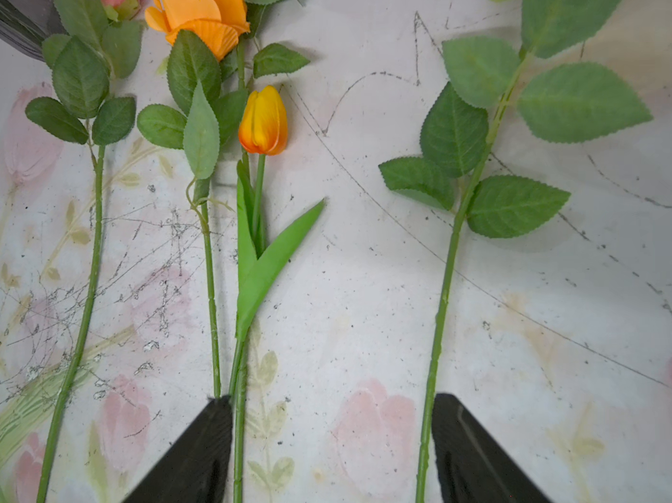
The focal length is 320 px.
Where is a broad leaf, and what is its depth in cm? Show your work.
Position in the image: (577, 102)
Edge pixels: (568, 64), (593, 138)
Size in pixels = √((593 - 568)² + (138 - 64)²) = 78 px
True size ≈ 3.5 cm
Depth = focal length × true size / size in pixels = 320 × 3.5 / 78 = 14.4 cm
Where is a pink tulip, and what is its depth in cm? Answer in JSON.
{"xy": [32, 148], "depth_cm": 35.6}
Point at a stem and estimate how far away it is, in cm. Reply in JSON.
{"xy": [99, 166], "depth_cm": 30.1}
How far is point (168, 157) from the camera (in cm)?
28.9
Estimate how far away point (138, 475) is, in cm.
27.0
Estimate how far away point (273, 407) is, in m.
0.235
